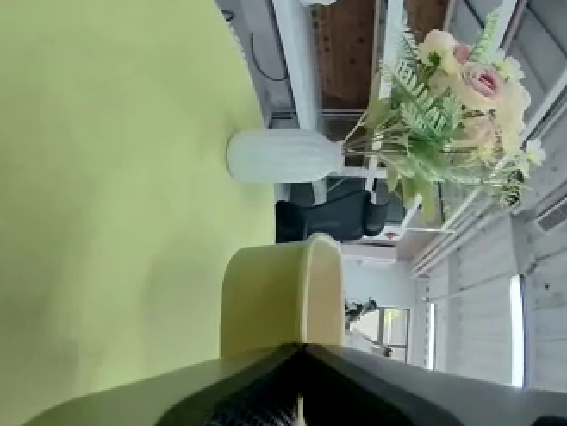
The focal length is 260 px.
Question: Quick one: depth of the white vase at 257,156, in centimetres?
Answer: 28.2 cm

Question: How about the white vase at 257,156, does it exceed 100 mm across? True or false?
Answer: false

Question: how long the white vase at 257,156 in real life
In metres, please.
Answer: 0.127 m

